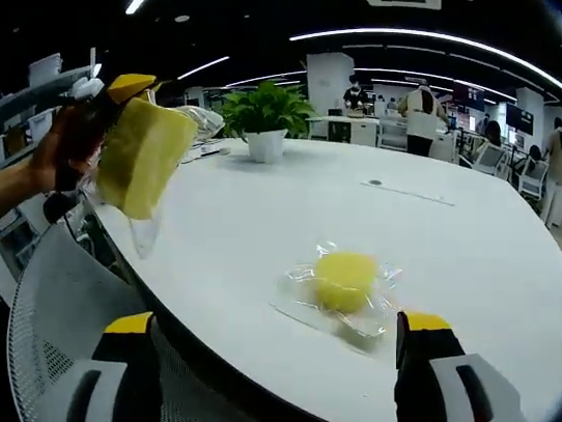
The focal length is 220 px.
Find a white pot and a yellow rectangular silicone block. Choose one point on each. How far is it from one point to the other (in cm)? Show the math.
White pot: at (265, 145), depth ≈ 79.8 cm
Yellow rectangular silicone block: at (149, 138), depth ≈ 12.2 cm
Difference in the image plane ≈ 23.1 cm
Depth difference = 79.8 − 12.2 = 67.6 cm
Straight-line distance = √(difference in the image plane² + depth difference²) = √(23.1² + 67.6²) = 71.4 cm
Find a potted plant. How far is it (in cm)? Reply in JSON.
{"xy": [262, 114], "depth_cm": 72.9}
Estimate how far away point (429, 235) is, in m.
0.36
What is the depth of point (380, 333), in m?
0.21
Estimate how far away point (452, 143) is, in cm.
209.4
